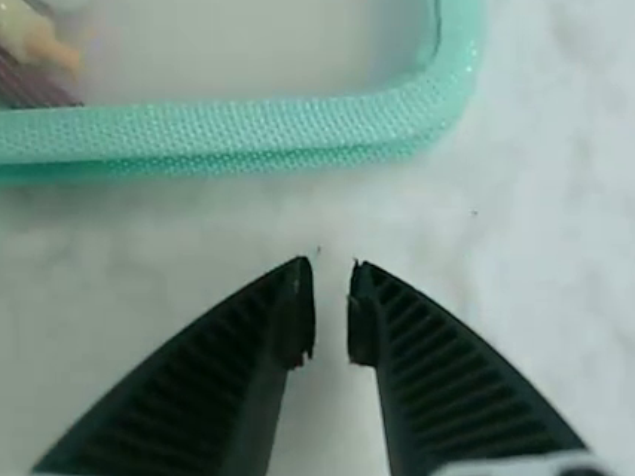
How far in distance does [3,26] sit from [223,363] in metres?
0.092

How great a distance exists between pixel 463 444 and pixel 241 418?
0.103 ft

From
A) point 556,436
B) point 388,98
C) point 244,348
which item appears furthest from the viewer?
point 388,98

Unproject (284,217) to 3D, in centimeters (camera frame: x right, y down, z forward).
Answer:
(-0.8, -0.5, 15.6)

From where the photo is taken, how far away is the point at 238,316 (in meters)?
0.121

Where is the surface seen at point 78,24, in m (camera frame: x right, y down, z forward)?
(-0.058, -0.052, 0.164)

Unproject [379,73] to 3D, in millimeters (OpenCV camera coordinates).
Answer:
(14, -38, 152)

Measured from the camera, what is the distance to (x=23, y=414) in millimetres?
159

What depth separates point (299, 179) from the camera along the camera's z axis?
156 millimetres

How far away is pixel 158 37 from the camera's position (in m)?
0.162

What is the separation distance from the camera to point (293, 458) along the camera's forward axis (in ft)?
0.497

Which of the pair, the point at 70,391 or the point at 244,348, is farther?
the point at 70,391

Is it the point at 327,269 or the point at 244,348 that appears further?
the point at 327,269

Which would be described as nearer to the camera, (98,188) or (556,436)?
(556,436)

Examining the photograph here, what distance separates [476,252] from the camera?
0.501 ft

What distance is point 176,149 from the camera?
15.0cm

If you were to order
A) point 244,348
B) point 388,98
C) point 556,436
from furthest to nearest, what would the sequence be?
point 388,98 → point 244,348 → point 556,436

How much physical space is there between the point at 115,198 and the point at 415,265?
0.072 m

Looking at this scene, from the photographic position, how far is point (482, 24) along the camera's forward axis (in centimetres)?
15.2

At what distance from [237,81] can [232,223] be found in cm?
3.3

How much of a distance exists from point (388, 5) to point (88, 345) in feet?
0.344

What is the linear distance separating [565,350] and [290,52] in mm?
92

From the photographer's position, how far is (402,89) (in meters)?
0.147
